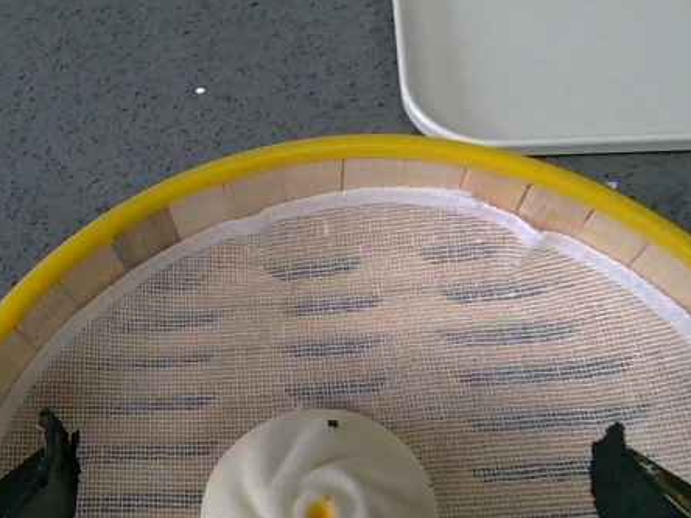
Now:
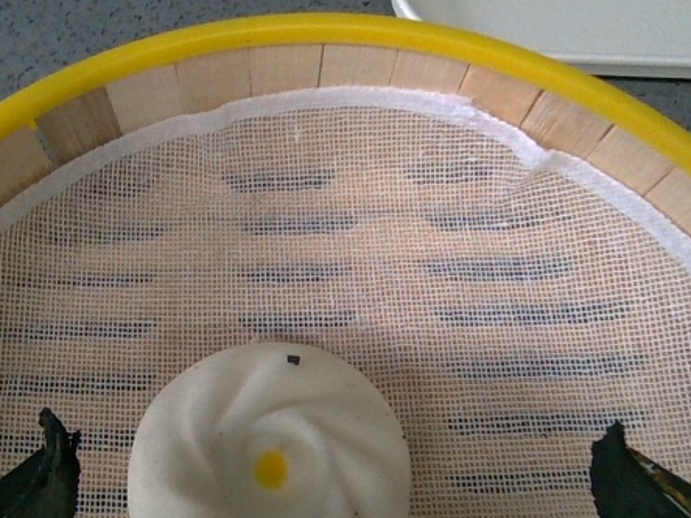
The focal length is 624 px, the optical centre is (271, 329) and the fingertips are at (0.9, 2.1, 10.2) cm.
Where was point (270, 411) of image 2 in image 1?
[315, 467]
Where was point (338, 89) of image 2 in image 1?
[358, 191]
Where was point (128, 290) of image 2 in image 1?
[190, 369]
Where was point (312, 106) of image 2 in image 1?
[337, 206]
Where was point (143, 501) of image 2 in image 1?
out of view
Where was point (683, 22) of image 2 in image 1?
[669, 100]
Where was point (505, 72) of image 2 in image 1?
[496, 172]
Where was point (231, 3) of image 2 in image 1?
[263, 113]
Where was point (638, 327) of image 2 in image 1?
[638, 379]
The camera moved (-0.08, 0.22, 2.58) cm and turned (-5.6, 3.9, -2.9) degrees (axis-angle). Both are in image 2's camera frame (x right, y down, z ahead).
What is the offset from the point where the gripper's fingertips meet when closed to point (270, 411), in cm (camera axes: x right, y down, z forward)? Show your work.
In image 1: (315, 467)
Lens distortion: small
With the camera's turn undone = (315, 467) rotated by (5.6, -3.9, 2.9) degrees = (267, 405)
Parallax in y = 405 - 411 = -6 px, too small to triangulate
Depth by eye ≈ 11.3 cm
Right of the camera = (x - centre x) * depth / focal length = (270 - 271) * 11.3 / 624 = 0.0 cm
Down from the camera = (y - centre y) * depth / focal length = (411 - 329) * 11.3 / 624 = 1.5 cm
Offset = (right, down, depth) - fingertips = (0.0, 1.5, 11.3) - (0.9, 2.1, 10.2) = (-0.9, -0.6, 1.1) cm
Is that point where the fingertips would close? maybe
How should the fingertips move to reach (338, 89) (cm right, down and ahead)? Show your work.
In image 1: (358, 191)
Lens distortion: small
With the camera's turn undone = (358, 191) rotated by (5.6, -3.9, 2.9) degrees = (325, 130)
Parallax in y = 130 - 89 = 41 px
Pixels from centre = 130 - 329 = -199 px
Depth = (focal length * move down - pixels from centre * move ahead) / parallax = (624 * 0.22 - (-199) * 2.58) / 41 = (137.28 - (-513.42)) / 41 = 650.7 / 41 = 15.9 cm
Right of the camera = (x - centre x) * depth / focal length = (338 - 271) * 15.9 / 624 = 1.7 cm
Down from the camera = (y - centre y) * depth / focal length = (89 - 329) * 15.9 / 624 = -6.1 cm
Offset = (right, down, depth) - fingertips = (1.7, -6.1, 15.9) - (0.9, 2.1, 10.2) = (0.8, -8.2, 5.7) cm
Is that point where the fingertips would close? no
